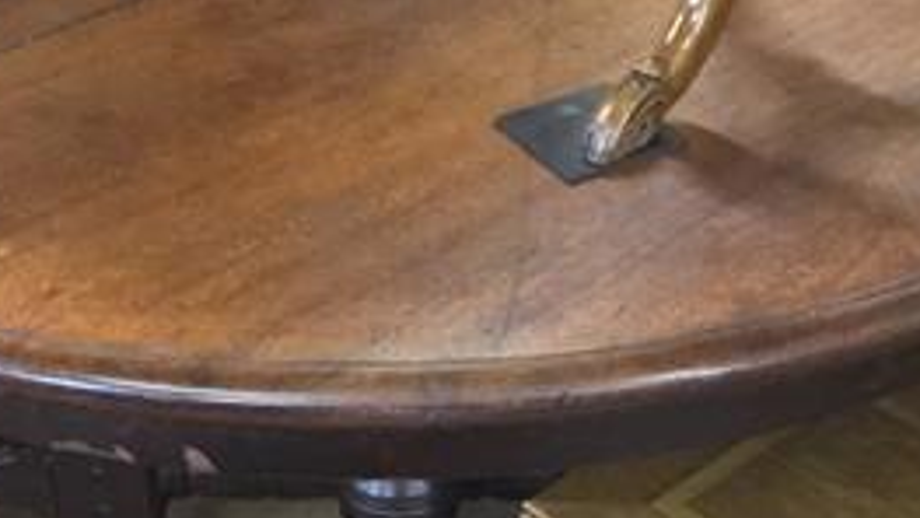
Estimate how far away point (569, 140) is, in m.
0.896
